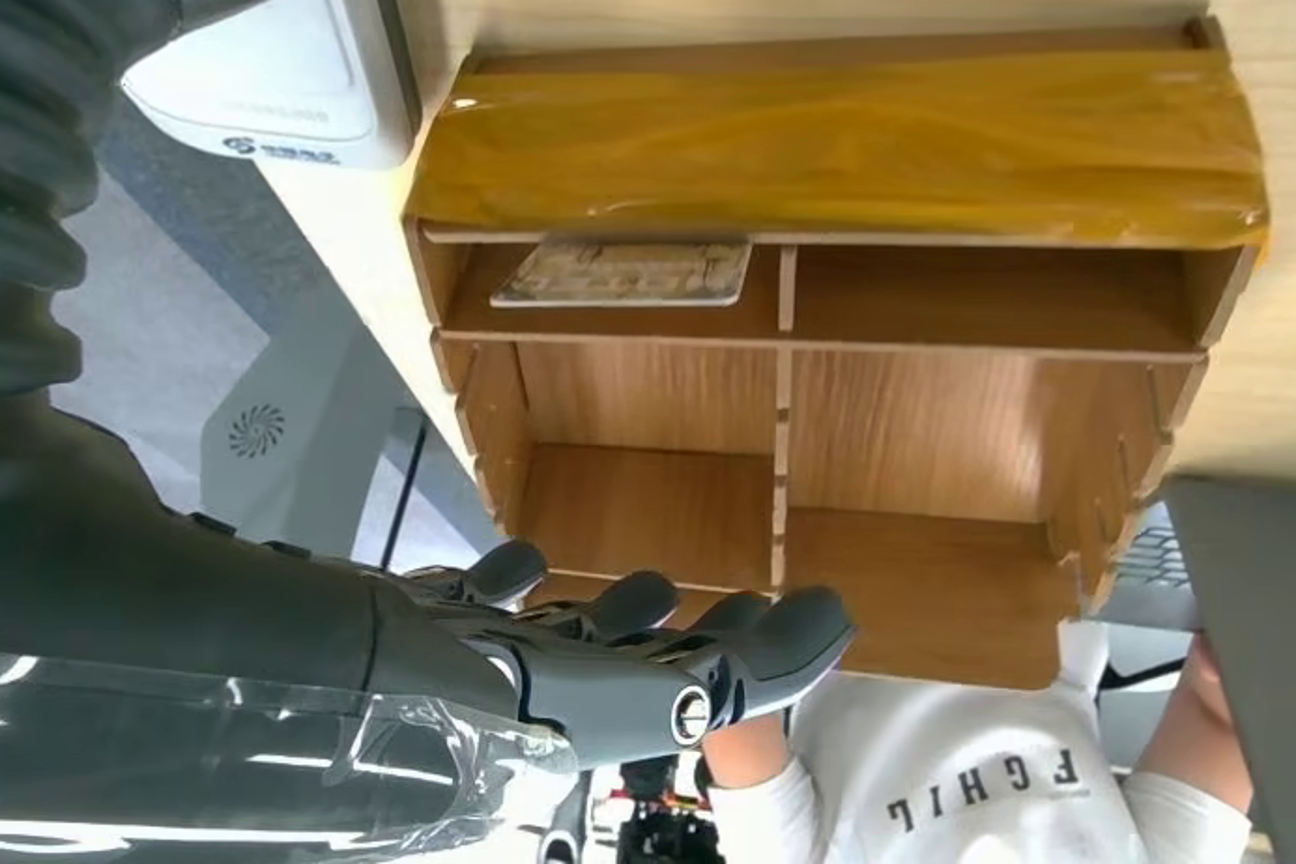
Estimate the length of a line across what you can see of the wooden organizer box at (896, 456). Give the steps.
Physical size ≈ 19.7 cm
Opposite edges: (466, 439), (1161, 468)
Apparent size = sqrt((1161 - 466)^2 + (468 - 439)^2) = 696 px
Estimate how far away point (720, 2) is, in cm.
22.0
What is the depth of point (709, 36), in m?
0.228
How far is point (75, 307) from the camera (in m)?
2.078
